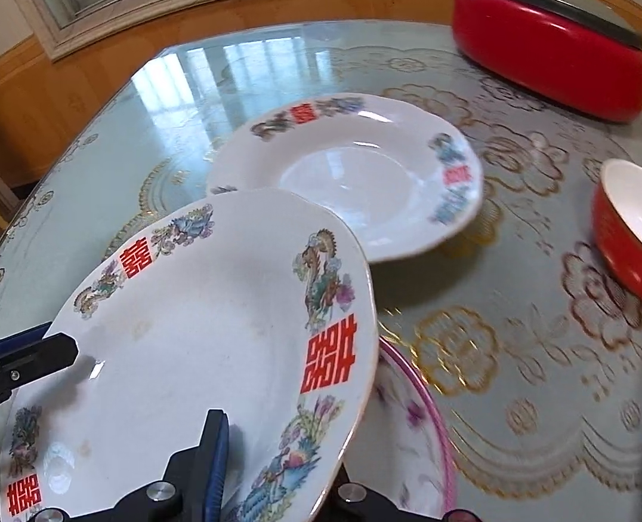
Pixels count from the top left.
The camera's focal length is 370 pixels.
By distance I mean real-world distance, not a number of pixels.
| direct distance point (496, 83)–point (305, 200) | 43.0 centimetres. |
| direct distance point (423, 174)–point (420, 129) | 4.6 centimetres. |
| direct distance point (284, 463)–point (45, 286) | 31.1 centimetres. |
| distance from camera to point (420, 129) | 28.8 centimetres. |
| point (284, 463) observed depth | 8.1 centimetres. |
| point (423, 174) range from camera | 27.2 centimetres. |
| point (203, 208) z distance from camera | 18.3 centimetres. |
| point (45, 286) camera depth | 27.0 centimetres. |
